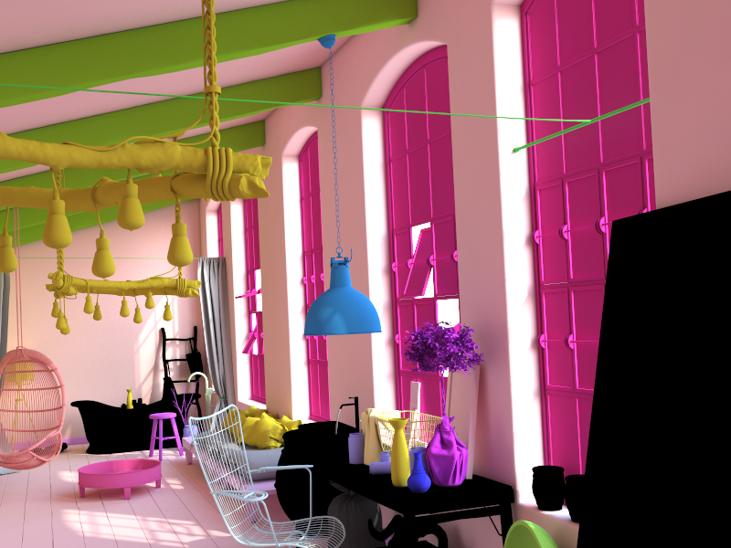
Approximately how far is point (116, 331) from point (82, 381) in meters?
0.93

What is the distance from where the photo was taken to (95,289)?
29.5ft

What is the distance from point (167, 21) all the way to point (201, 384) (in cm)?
893

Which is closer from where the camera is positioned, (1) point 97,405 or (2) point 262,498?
(2) point 262,498

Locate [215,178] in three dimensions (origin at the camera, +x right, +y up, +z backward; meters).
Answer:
(-0.57, 0.36, -3.06)

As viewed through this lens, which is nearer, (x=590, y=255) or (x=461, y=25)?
(x=590, y=255)

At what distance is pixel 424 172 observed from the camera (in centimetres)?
609

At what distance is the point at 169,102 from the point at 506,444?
13.8 feet

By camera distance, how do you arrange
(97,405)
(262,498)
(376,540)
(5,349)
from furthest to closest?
(97,405), (5,349), (376,540), (262,498)

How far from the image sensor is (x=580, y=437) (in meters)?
4.42

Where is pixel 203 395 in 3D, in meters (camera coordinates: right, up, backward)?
(-2.65, -1.98, -13.11)

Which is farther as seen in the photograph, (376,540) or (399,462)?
(376,540)

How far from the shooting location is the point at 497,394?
4.78 m

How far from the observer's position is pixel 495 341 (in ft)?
15.7

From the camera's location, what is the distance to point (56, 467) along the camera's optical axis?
10.4 m

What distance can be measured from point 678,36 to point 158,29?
9.95 ft

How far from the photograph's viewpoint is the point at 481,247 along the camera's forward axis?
4918 mm

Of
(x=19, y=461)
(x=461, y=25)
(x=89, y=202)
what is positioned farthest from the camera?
(x=19, y=461)

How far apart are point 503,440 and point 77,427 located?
9376 millimetres

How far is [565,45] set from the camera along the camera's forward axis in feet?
14.7

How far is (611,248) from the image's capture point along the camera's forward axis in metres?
3.76

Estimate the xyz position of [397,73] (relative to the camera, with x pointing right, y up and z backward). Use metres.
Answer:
(0.25, 1.56, -6.34)

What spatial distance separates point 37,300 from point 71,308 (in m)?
0.51
